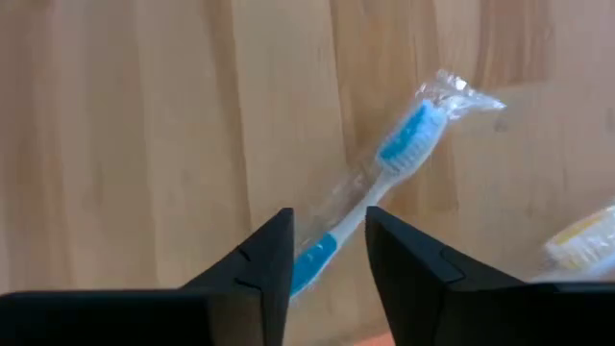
(1) From the fingertips, how far forward (along the gripper axis) is the wrapped toothbrush at pixel x=385, y=187 (centimetres)? Leave out the unit.
Solution: 1.9
(2) Sideways move to line up with the wrapped toothbrush at pixel x=385, y=187, please. Measure in centimetres. Leave out the unit. Use signs: + is right.
Solution: 2.1
(3) vertical gripper-frame offset to the wrapped toothbrush at pixel x=385, y=187 (centimetres)? Leave out the unit. Count up as positive.
Solution: 0.5
